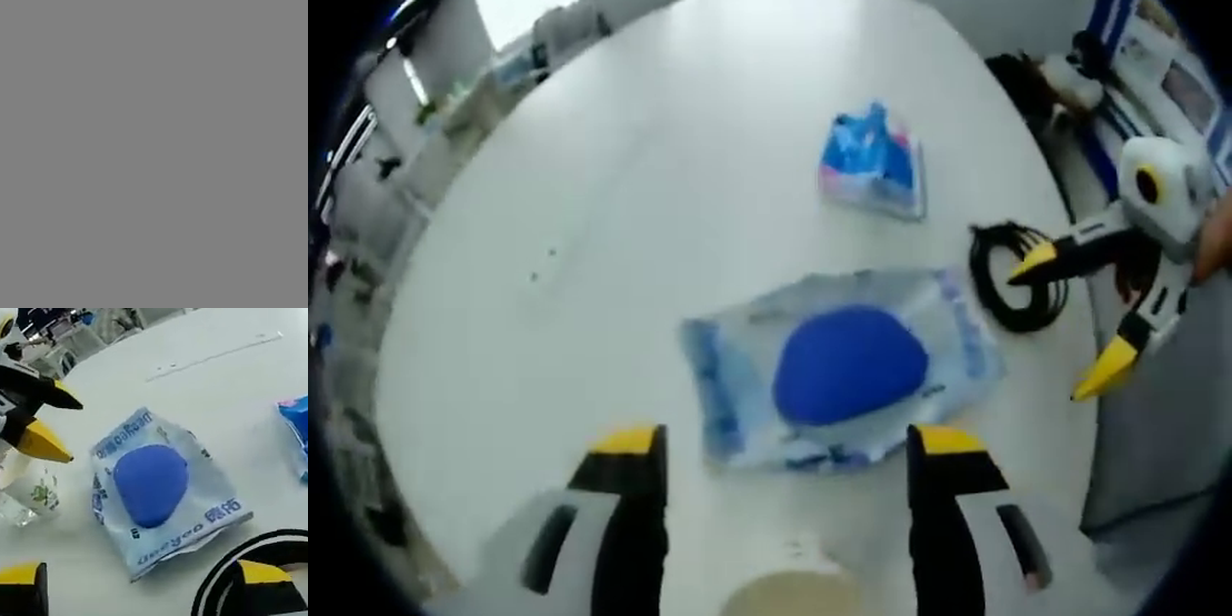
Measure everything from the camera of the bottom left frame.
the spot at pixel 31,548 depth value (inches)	10
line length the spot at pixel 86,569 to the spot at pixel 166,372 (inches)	15
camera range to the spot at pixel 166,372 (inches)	17
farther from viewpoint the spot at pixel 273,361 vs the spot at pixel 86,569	spot at pixel 273,361
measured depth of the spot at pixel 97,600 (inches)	7
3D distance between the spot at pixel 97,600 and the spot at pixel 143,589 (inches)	2
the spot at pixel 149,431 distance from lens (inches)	12
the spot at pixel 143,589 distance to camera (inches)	7
